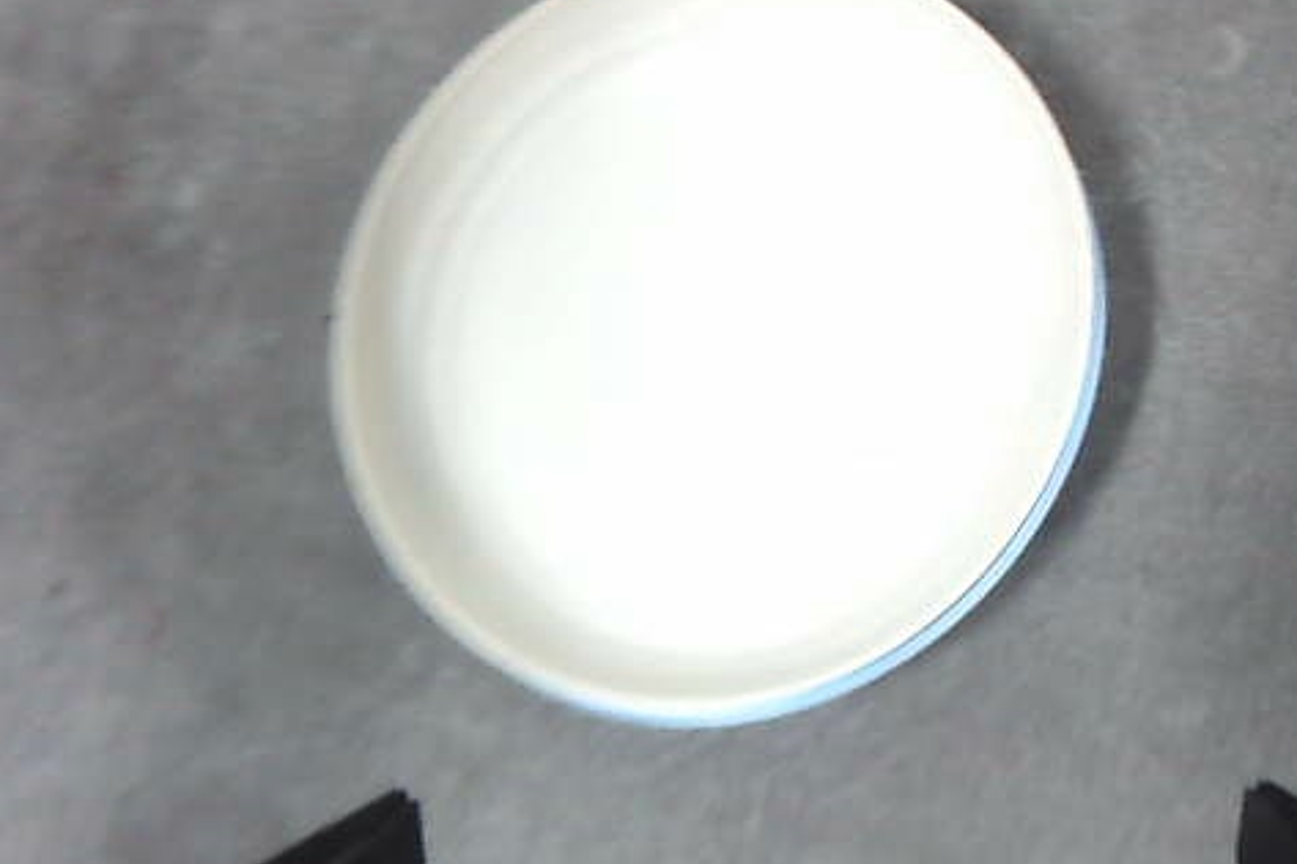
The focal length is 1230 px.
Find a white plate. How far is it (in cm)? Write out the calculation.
Pixel: (719, 300)
Edges: (435, 616), (1001, 50)
Span in pixels = √((1001 - 435)² + (616 - 50)²) = 800 px
True span ≈ 20.7 cm
Distance from the camera = focal length × true span / span in pixels = 1230 × 20.7 / 800 = 31.8 cm
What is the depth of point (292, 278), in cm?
39.5
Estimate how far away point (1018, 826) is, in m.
0.299
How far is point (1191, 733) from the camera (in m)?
0.293
